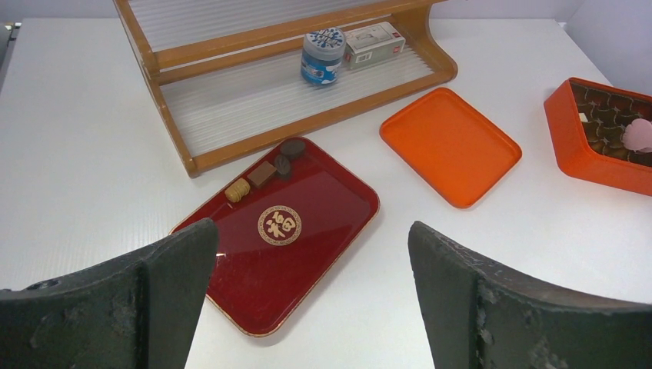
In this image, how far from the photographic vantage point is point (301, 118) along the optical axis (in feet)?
1.712

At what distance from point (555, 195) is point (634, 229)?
0.129m

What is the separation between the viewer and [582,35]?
791 millimetres

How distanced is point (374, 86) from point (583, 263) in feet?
1.369

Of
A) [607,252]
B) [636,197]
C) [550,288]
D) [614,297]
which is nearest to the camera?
[550,288]

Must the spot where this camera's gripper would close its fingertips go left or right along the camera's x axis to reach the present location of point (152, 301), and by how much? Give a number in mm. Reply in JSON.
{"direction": "left", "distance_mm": 43}

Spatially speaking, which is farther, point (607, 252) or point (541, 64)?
point (541, 64)

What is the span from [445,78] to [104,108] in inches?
22.15

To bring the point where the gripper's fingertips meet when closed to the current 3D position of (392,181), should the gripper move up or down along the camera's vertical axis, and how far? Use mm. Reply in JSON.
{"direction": "up", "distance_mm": 26}

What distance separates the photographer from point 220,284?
38.1 cm

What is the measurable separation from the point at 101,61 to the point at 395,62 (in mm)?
500

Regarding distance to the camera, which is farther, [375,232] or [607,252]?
[607,252]

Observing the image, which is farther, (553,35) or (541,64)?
(553,35)

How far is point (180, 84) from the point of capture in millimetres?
520

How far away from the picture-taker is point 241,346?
1.163ft

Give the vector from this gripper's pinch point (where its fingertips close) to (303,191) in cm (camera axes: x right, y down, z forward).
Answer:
(-2.4, -1.1, 30.9)

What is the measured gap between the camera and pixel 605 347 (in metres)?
0.049

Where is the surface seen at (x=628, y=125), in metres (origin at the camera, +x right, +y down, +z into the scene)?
(0.505, -0.101, 0.546)

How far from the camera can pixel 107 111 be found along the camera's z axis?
477mm

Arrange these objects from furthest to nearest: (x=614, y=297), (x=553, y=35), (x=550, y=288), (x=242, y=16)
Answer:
(x=553, y=35)
(x=614, y=297)
(x=242, y=16)
(x=550, y=288)

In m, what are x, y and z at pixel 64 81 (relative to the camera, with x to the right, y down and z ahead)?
(-0.391, -0.157, 0.491)

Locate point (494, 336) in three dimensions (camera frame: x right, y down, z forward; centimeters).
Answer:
(3.8, 3.4, 7.4)

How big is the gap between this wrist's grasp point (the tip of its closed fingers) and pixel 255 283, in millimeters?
267

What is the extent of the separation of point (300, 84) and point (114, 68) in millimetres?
295

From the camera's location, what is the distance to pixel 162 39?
35.3 centimetres

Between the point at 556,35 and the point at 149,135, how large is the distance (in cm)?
88.7

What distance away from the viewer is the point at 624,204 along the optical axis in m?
0.536
